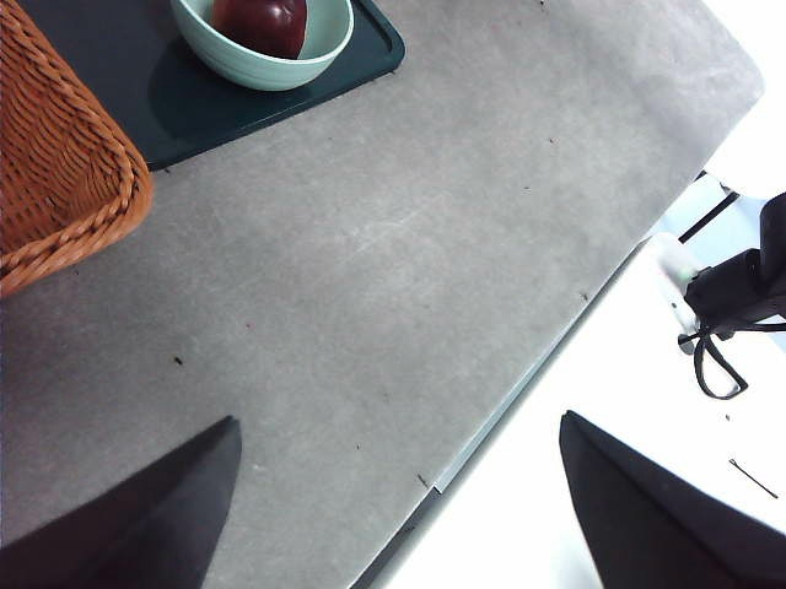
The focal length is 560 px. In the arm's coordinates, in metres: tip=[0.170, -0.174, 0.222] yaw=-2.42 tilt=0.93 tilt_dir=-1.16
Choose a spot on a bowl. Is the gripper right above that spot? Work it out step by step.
Bowl: pixel (254, 70)
Where the gripper would land: (254, 534)
Offset right in the image ≈ -0.042 m
Offset up in the image ≈ 0.266 m
Image right, in the arm's axes = (cos(yaw), sin(yaw)) = (cos(-2.42), sin(-2.42)) = (-0.751, -0.661)
Image up, in the arm's axes = (-sin(yaw), cos(yaw)) = (0.661, -0.751)
Move = offset right · image right + offset up · image up = -0.042 · (-0.751, -0.661) + 0.266 · (0.661, -0.751) = (0.207, -0.172) m
Target = tip + move = (0.170, -0.174) + (0.207, -0.172) = (0.377, -0.346) m
Length of the move = √(0.207² + (-0.172)²) = 0.269 m
Lined up (within 0.02 m)? 0.269 ≥ 0.02, so no
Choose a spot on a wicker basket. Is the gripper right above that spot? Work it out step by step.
Wicker basket: pixel (75, 178)
Where the gripper would land: (254, 534)
Offset right in the image ≈ -0.117 m
Offset up in the image ≈ 0.158 m
Image right, in the arm's axes = (cos(yaw), sin(yaw)) = (cos(-2.42), sin(-2.42)) = (-0.751, -0.661)
Image up, in the arm's axes = (-sin(yaw), cos(yaw)) = (0.661, -0.751)
Move = offset right · image right + offset up · image up = -0.117 · (-0.751, -0.661) + 0.158 · (0.661, -0.751) = (0.192, -0.041) m
Target = tip + move = (0.170, -0.174) + (0.192, -0.041) = (0.362, -0.215) m
Length of the move = √(0.192² + (-0.041)²) = 0.196 m
Lined up (within 0.02 m)? 0.196 ≥ 0.02, so no
